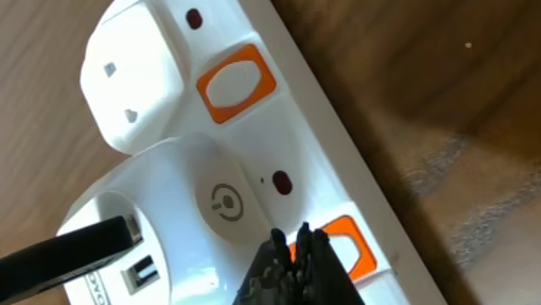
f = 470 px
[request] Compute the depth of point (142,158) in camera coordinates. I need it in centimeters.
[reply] Around 11.7 centimeters
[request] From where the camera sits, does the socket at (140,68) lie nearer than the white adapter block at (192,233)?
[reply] No
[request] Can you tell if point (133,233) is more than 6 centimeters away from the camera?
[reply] Yes
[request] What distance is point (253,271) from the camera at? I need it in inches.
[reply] Around 3.4 inches
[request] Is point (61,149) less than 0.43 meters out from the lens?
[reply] Yes
